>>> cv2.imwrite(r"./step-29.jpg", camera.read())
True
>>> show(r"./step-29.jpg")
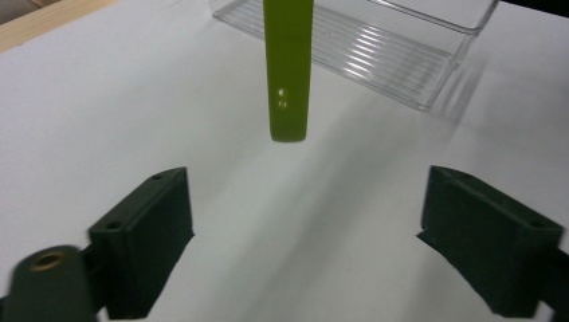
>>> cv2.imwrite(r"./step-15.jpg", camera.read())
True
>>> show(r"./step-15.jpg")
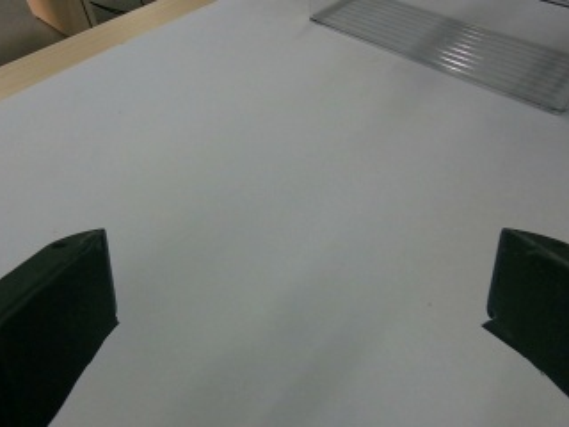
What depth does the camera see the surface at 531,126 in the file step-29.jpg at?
0.25m
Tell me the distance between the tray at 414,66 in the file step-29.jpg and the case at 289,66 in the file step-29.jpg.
0.24m
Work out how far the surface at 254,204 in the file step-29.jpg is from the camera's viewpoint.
0.20m
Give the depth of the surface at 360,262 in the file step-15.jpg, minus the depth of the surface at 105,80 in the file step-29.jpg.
-0.04m
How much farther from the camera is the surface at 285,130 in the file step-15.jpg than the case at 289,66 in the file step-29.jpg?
0.20m
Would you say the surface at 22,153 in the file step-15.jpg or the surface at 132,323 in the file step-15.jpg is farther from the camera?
The surface at 22,153 in the file step-15.jpg
